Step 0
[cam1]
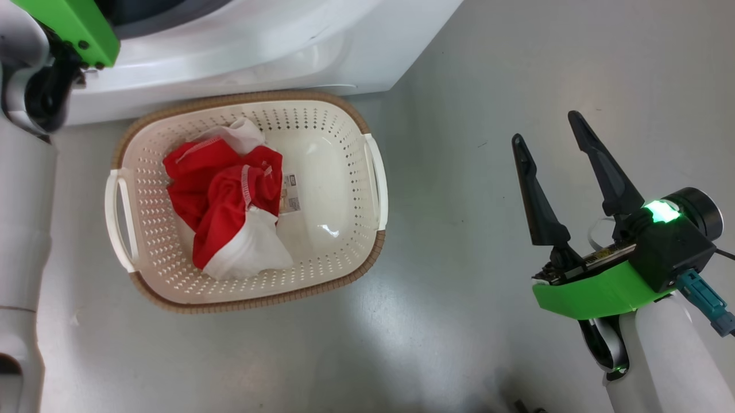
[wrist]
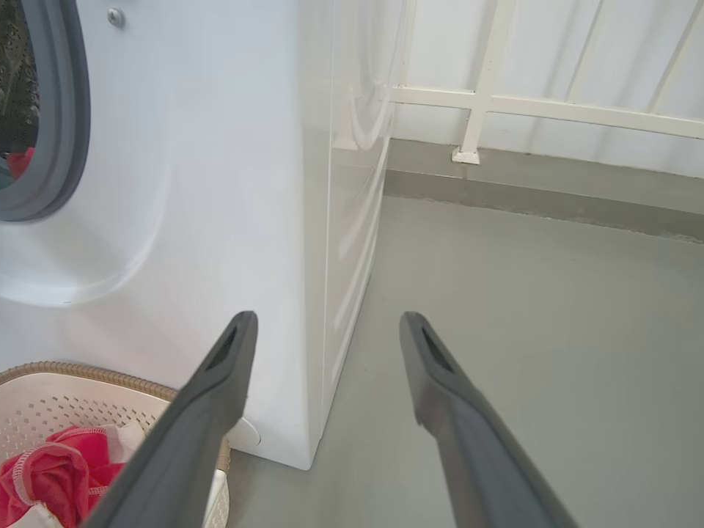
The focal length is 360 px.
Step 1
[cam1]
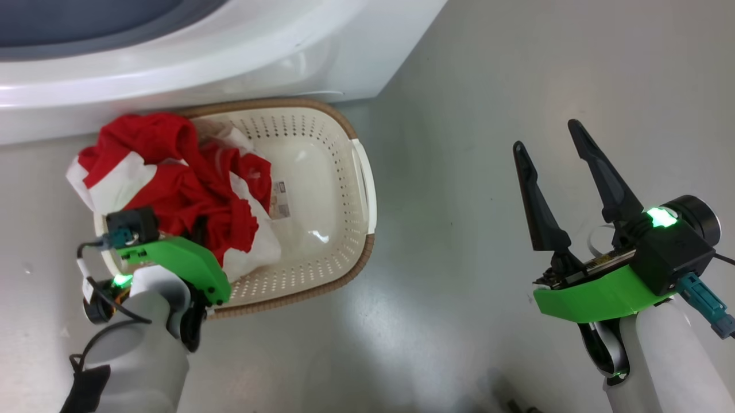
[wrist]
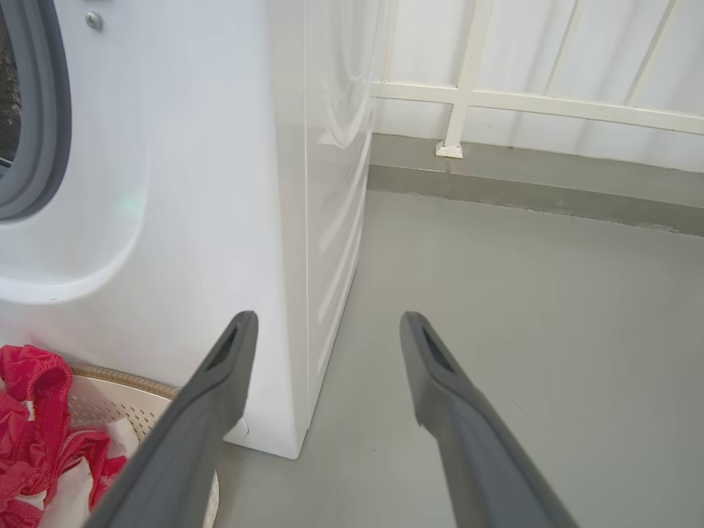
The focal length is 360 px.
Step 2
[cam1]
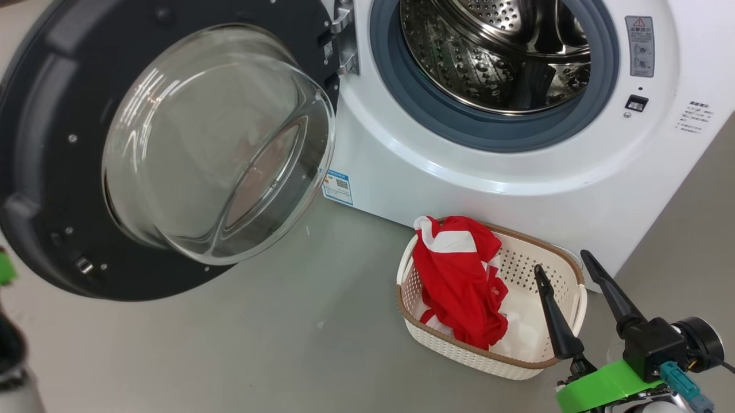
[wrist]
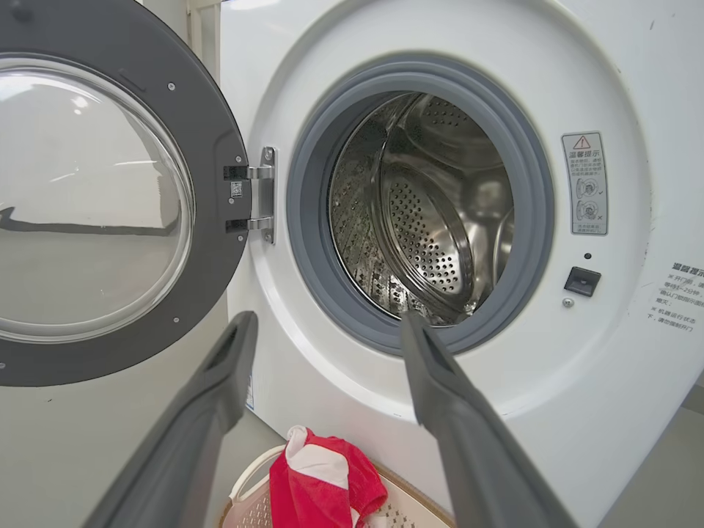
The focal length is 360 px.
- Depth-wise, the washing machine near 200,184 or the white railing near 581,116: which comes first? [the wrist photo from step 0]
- Between the washing machine near 200,184 and the white railing near 581,116, the lens is nearest to the washing machine.
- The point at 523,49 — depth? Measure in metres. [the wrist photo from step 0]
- The point at 523,49 is at a depth of 1.039 m.
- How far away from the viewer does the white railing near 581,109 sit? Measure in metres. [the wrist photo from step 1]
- The depth of the white railing near 581,109 is 1.025 m.
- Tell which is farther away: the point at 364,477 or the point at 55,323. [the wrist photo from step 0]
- From the camera's viewpoint, the farther of the point at 364,477 and the point at 55,323 is the point at 364,477.
